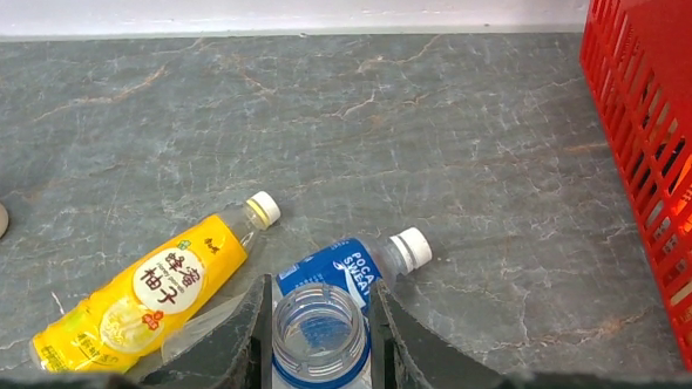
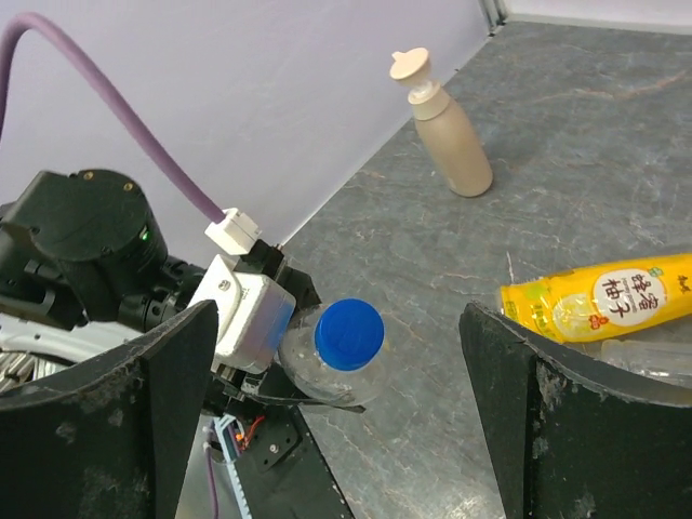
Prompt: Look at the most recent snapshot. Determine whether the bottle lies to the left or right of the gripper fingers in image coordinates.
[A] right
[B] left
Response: [A] right

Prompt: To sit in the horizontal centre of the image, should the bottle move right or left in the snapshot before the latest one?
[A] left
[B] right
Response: [B] right

